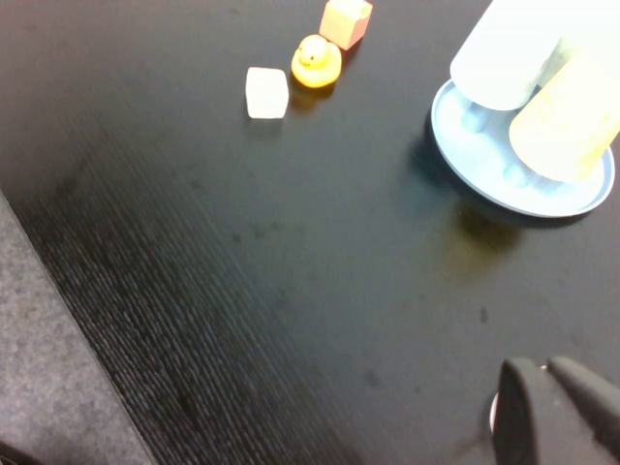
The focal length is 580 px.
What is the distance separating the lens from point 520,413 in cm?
9.7

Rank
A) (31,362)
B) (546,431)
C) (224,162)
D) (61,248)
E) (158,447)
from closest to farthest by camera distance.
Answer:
1. (546,431)
2. (158,447)
3. (61,248)
4. (224,162)
5. (31,362)

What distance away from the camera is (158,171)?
505 millimetres

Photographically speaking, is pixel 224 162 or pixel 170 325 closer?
pixel 170 325

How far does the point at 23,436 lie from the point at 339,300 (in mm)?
875

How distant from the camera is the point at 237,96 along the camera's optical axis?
0.566m

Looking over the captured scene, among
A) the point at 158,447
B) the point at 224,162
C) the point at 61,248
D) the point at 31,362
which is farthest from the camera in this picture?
the point at 31,362

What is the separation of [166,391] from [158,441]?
3.3cm

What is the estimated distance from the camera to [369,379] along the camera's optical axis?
0.441m

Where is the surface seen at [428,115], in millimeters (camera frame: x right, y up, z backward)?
(129, 127, -601)

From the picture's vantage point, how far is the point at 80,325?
0.424 metres

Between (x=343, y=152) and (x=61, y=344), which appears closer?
(x=343, y=152)

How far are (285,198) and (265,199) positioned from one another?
0.017m

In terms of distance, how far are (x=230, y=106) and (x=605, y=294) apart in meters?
0.381

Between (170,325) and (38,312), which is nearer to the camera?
(170,325)

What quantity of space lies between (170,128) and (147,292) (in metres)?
0.165

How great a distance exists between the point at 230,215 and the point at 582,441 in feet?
1.402

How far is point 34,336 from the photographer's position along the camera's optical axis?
1.174 meters

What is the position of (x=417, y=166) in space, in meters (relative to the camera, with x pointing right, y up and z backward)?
(0.110, 0.071, -0.562)

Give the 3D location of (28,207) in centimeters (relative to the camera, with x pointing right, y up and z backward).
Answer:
(-21.6, 2.5, -46.5)

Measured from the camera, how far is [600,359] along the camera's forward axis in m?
0.482

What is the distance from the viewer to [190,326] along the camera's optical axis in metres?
0.437

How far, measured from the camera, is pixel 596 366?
1.570 ft
